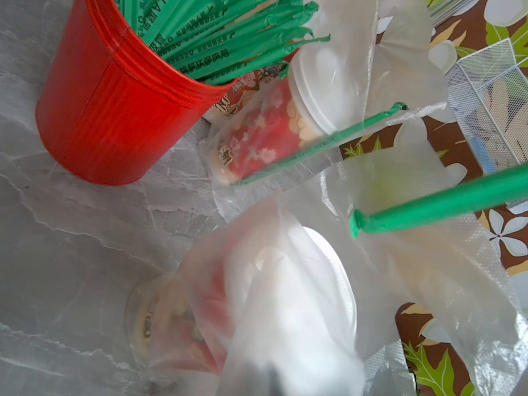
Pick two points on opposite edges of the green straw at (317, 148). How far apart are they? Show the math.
True size ~ 20.6 cm
Edge pixels: (243, 184), (406, 105)
Size in pixels = sqrt((406 - 243)**2 + (184 - 105)**2) = 181 px
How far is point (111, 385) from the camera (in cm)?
22.6
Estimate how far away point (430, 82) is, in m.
0.274
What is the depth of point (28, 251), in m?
0.213
